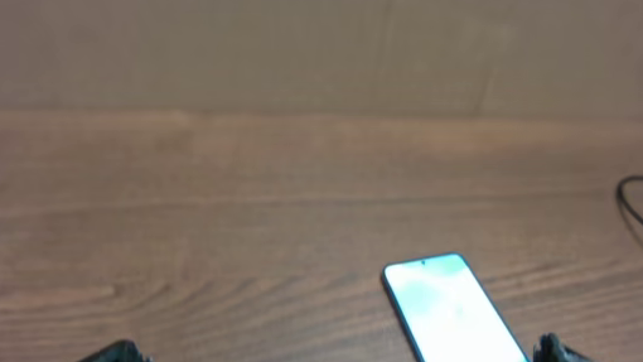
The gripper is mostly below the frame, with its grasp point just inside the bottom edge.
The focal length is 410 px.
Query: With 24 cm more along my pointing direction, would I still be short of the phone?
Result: No.
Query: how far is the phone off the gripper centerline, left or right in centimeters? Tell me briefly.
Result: Approximately 9.1 cm right.
